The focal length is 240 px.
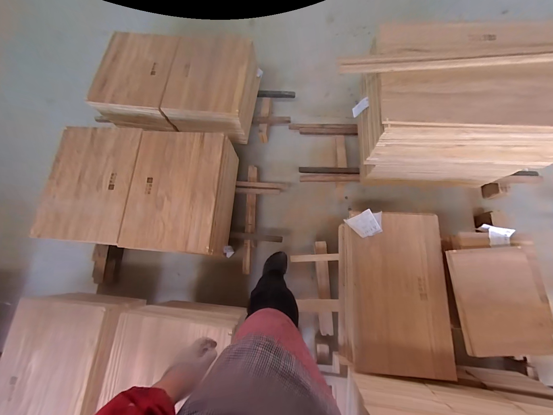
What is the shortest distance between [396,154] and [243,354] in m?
0.760

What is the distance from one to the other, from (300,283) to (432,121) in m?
0.857

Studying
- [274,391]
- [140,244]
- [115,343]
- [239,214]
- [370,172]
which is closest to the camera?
[274,391]

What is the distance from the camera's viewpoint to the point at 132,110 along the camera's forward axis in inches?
40.74

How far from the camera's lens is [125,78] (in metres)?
1.013

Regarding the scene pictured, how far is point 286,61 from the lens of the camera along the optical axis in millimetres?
1481

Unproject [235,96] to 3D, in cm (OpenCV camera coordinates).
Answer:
(-17.3, -46.4, 99.0)

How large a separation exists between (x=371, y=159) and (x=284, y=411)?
0.765m

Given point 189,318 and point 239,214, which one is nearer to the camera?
point 189,318

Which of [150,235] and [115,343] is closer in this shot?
[115,343]

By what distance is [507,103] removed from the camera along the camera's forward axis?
65.9 centimetres

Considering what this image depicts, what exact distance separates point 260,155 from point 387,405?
1.113m

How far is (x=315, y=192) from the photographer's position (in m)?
1.246

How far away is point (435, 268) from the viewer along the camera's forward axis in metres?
0.793

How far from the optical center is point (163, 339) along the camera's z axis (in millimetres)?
695

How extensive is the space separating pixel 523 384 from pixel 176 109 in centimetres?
163.0

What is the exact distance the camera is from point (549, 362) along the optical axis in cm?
104.3

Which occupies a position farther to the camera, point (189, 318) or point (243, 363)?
point (189, 318)

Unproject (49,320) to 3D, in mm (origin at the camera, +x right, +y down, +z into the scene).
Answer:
(-794, 394, 826)

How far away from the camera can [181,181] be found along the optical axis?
923 millimetres

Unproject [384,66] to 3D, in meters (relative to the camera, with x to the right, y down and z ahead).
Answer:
(0.321, -0.422, 0.708)

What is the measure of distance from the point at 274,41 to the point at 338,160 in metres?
0.844

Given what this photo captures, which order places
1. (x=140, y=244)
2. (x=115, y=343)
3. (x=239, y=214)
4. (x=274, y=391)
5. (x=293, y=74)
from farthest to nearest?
1. (x=293, y=74)
2. (x=239, y=214)
3. (x=140, y=244)
4. (x=115, y=343)
5. (x=274, y=391)
